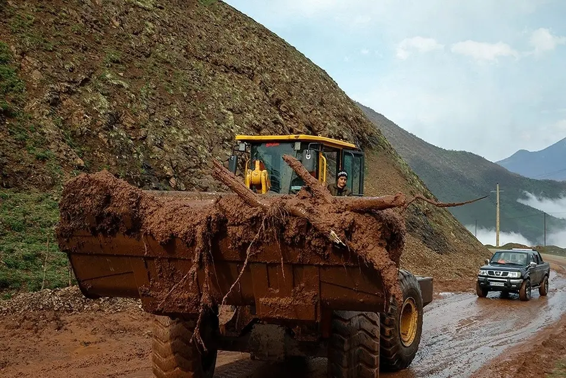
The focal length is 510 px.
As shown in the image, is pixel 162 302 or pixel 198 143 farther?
pixel 198 143

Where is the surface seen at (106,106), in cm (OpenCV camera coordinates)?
(-617, -288, 1789)

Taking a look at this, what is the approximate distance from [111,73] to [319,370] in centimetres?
1662

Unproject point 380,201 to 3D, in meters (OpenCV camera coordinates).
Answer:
(0.67, 0.08, 3.53)

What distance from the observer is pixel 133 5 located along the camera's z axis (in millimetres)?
24625

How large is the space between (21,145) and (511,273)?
1453 cm

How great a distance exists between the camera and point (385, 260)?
352cm

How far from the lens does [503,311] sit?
40.8 feet

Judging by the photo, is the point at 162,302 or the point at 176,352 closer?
the point at 162,302

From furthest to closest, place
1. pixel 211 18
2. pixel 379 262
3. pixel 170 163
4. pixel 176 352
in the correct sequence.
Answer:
1. pixel 211 18
2. pixel 170 163
3. pixel 176 352
4. pixel 379 262

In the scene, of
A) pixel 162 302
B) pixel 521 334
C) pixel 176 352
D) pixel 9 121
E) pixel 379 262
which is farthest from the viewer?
pixel 9 121

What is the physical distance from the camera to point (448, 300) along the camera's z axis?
46.7ft

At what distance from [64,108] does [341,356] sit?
590 inches

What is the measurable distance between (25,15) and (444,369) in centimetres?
1971

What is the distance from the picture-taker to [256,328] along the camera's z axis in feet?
16.9

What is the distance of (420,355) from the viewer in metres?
7.65

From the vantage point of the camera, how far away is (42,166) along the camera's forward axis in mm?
14203

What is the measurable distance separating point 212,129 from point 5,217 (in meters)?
10.7

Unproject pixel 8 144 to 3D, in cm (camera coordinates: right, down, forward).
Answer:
(-768, -124, 1434)

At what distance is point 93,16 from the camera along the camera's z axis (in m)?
22.3

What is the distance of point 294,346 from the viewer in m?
5.02

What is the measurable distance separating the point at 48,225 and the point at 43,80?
23.9 feet

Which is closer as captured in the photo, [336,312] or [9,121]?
[336,312]
